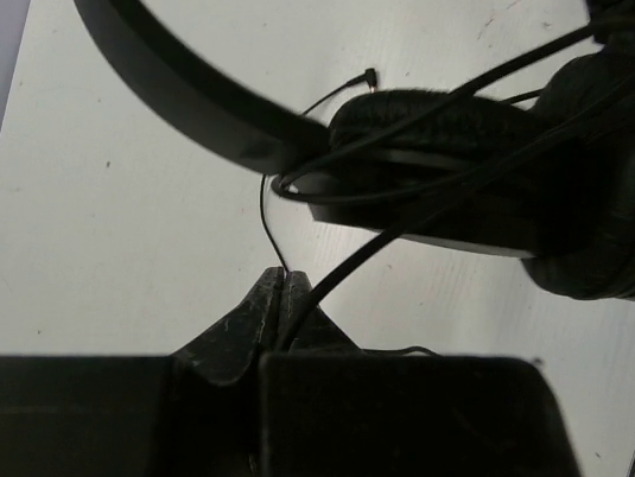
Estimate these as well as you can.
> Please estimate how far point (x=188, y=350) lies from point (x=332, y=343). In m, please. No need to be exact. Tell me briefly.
Roughly 0.03 m in a straight line.
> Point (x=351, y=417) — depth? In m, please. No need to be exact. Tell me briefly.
Roughly 0.03 m.
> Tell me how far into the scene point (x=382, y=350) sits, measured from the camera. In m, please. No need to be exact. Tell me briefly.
It's 0.33 m away.
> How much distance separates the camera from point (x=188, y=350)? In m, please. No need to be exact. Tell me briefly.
Point (x=188, y=350) sits about 0.08 m away.
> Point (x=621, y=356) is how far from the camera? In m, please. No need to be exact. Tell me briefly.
I'd say 0.27 m.
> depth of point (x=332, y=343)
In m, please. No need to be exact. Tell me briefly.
About 0.09 m from the camera.
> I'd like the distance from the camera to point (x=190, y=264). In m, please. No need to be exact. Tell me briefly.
Estimated at 0.42 m.
